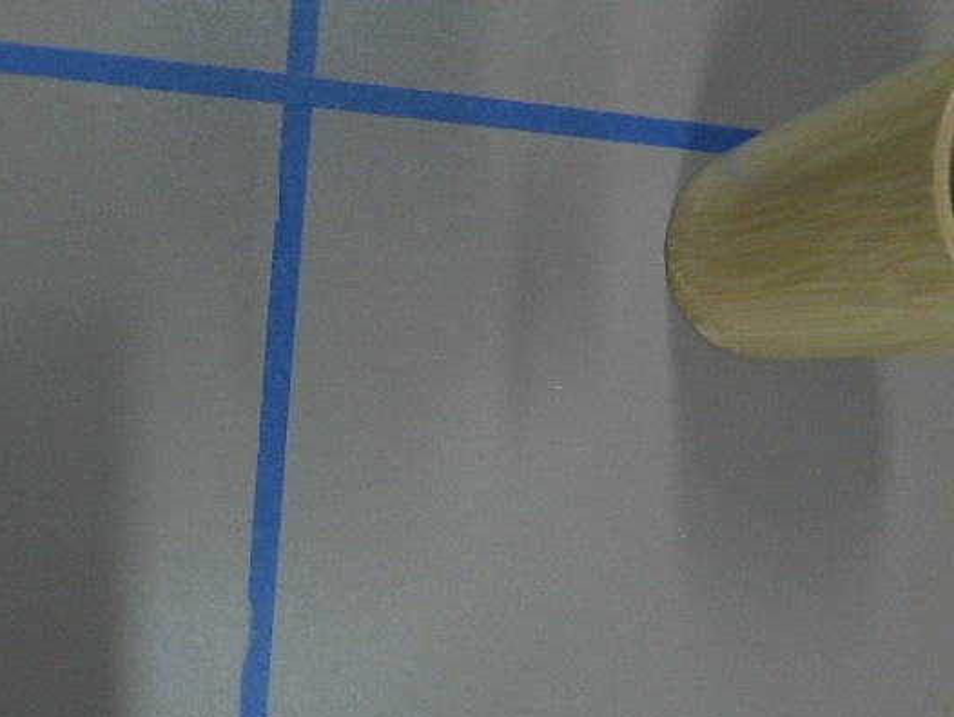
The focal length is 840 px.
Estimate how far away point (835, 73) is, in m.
0.317
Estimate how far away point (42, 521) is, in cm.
29.8
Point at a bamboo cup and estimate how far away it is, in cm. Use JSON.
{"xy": [811, 240], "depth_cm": 23.0}
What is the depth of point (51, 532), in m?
0.299
